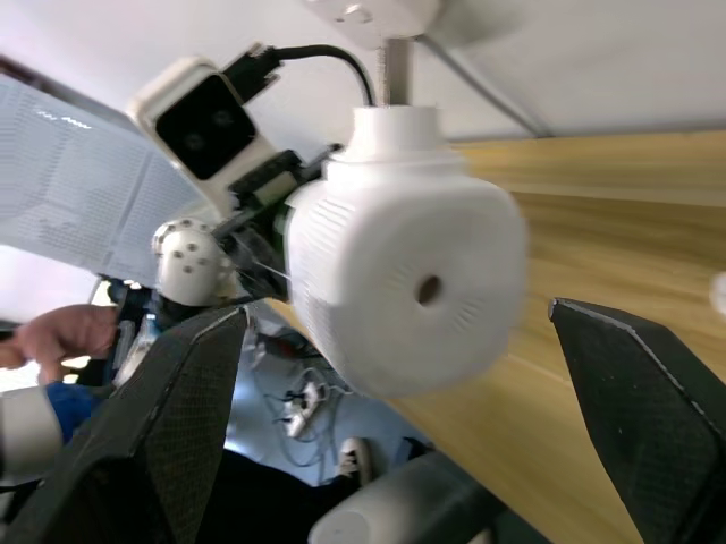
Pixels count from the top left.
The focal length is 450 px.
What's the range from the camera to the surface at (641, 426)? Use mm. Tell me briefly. Roughly 71 mm.
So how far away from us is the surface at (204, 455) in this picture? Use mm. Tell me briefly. Somewhere near 76 mm.
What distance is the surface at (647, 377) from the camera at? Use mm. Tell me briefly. Close to 70 mm.
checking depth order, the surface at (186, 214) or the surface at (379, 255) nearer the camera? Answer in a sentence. The surface at (379, 255) is nearer the lens.
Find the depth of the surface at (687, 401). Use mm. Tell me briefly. Maybe 63 mm.
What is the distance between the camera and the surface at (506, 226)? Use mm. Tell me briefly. 113 mm or so.
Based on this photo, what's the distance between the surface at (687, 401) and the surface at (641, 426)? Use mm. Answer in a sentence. They're about 11 mm apart.
